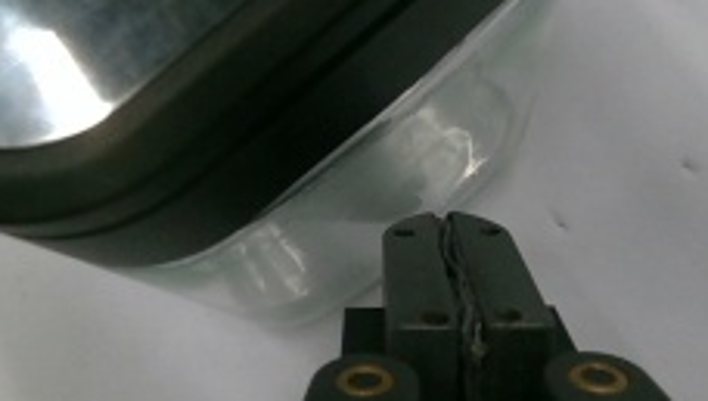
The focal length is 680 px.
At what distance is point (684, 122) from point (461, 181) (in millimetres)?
46

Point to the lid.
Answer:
[175, 48]

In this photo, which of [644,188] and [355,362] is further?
[644,188]

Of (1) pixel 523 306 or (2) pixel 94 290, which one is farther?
(2) pixel 94 290

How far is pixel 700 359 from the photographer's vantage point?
0.120 m

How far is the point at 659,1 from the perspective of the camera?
139mm

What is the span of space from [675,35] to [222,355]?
0.369ft

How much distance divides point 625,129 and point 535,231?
0.028 metres

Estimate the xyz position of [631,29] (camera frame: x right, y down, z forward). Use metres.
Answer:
(0.058, -0.035, 0.138)

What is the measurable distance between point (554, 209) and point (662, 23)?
0.152 feet

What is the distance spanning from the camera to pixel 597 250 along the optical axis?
12.8cm

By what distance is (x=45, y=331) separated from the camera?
0.139 m

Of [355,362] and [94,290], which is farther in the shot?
[94,290]

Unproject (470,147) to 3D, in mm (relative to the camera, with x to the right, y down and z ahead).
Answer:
(24, -11, 136)

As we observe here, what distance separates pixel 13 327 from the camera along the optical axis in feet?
0.461

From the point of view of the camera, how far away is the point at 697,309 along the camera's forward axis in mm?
122

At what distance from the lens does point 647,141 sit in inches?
5.19

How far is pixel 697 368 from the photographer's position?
12.0 cm

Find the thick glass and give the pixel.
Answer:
(423, 188)
